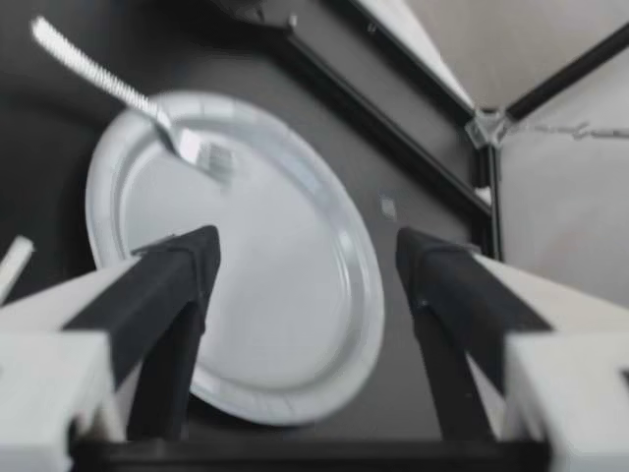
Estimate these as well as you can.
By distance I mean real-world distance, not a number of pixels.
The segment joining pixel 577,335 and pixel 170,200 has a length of 39 cm.
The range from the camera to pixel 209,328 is 41 cm.
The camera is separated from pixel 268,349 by 44 cm.
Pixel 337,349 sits 48 cm from the camera.
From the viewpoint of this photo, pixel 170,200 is 44 cm away.
